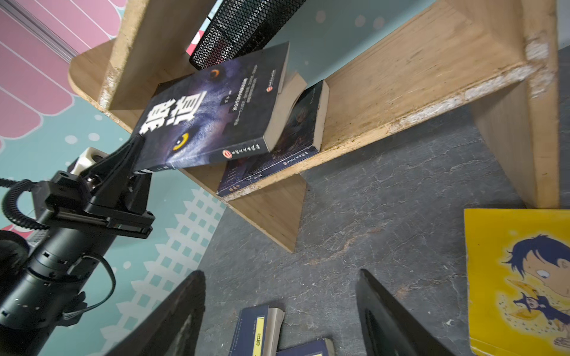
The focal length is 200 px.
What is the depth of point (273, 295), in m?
0.43
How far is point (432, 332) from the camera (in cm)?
23.9
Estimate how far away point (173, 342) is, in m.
0.07
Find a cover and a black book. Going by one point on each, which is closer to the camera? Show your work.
Cover: pixel (248, 341), depth ≈ 38.1 cm
Black book: pixel (212, 117), depth ≈ 19.9 cm
Comparison: 19.9 < 38.1
Closer to the camera: black book
